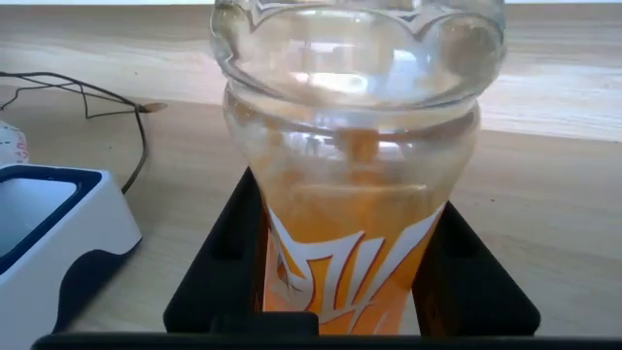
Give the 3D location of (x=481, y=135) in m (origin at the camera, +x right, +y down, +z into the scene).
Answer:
(0.218, -0.050, 0.400)

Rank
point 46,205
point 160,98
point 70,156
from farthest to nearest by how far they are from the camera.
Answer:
point 160,98, point 70,156, point 46,205

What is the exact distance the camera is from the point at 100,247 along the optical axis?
0.222 metres

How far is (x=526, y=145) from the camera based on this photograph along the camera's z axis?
15.03 inches

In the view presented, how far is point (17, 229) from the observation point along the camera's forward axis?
0.213m

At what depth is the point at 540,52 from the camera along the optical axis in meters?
0.348

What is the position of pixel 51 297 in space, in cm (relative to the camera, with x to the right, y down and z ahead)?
(-15.4, 7.3, 18.7)

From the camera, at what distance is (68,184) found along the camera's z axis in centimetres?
22.1

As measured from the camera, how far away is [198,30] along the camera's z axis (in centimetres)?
48.3

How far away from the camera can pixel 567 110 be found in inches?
14.47

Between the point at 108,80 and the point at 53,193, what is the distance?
446 mm

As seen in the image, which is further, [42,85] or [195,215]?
[42,85]

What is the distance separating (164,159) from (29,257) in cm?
22.9

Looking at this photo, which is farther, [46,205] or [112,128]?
[112,128]

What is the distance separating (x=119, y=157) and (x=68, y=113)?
217 mm

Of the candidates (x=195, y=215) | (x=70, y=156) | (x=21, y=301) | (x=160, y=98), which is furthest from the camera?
(x=160, y=98)

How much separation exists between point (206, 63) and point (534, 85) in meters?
0.454

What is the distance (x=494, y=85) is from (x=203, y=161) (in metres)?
0.364

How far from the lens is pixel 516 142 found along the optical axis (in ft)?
1.269

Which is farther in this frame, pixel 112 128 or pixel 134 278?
pixel 112 128

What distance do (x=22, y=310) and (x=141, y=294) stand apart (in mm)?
73

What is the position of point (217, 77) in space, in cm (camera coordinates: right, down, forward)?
(-14.9, -15.8, 51.0)

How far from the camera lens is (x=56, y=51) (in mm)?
577
